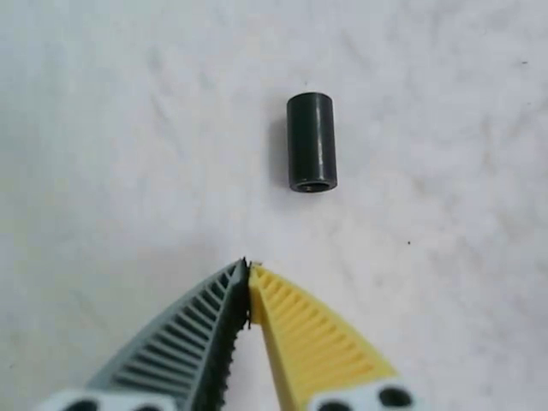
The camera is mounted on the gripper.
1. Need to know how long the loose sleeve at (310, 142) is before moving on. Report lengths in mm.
I make the loose sleeve at (310, 142) about 38 mm.
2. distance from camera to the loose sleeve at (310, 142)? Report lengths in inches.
It's about 6 in away.
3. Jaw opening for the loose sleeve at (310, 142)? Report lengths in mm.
18 mm or so.
